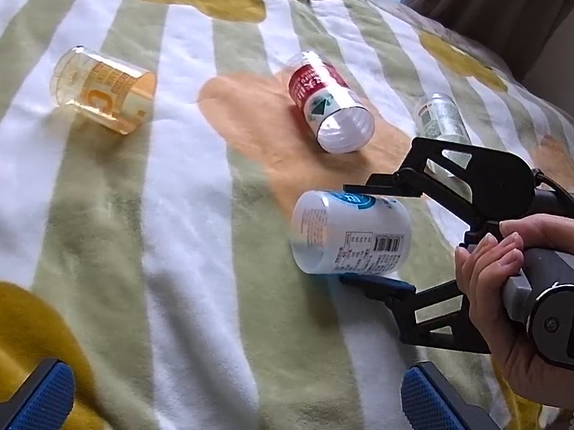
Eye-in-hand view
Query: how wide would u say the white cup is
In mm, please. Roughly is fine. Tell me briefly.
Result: The white cup is roughly 52 millimetres across.
